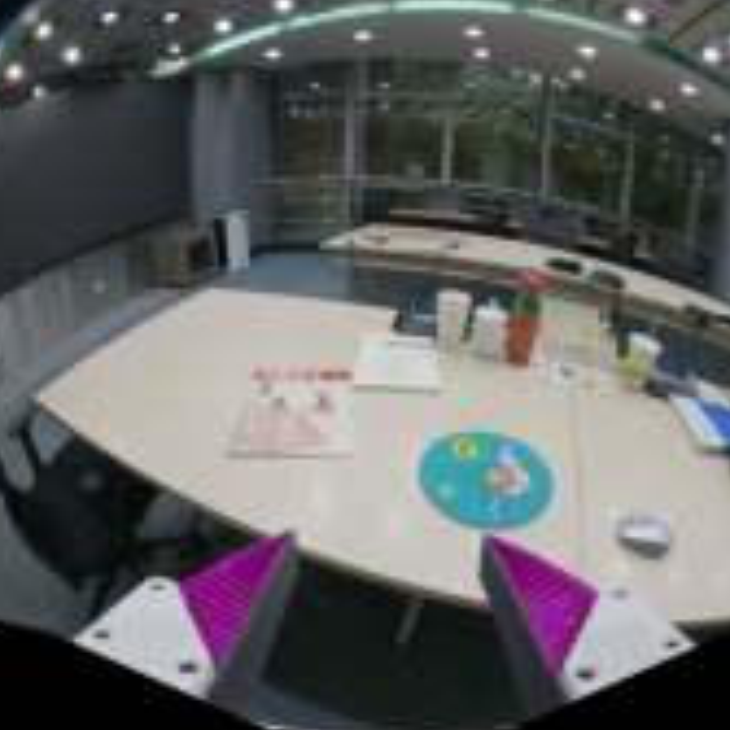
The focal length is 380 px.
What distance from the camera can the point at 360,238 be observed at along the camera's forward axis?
7.630 ft

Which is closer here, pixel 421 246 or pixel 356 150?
pixel 421 246

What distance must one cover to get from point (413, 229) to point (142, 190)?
3052mm

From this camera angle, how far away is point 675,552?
1.250 ft

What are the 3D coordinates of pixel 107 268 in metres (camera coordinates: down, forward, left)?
(-1.084, 3.290, 2.765)

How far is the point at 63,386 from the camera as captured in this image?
80.6 cm

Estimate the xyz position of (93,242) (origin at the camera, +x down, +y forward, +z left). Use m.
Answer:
(-1.285, 2.936, 2.728)

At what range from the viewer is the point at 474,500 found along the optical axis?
1.709 feet

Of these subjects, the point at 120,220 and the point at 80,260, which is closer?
the point at 80,260

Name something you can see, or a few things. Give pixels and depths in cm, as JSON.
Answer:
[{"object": "round teal mat", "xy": [483, 474], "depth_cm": 56.8}, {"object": "long pale wooden table", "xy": [207, 369], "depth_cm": 87.0}, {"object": "small grey oval mouse", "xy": [644, 535], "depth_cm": 39.9}]

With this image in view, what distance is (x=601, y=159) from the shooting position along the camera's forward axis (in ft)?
13.04

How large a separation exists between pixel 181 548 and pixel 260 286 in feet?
9.65

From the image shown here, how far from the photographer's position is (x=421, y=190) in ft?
15.70

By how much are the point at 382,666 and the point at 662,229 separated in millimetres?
6053

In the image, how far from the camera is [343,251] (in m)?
2.19

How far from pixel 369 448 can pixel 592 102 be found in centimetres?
572.4

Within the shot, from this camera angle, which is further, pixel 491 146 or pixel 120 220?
pixel 491 146

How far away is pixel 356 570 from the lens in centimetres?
43.4
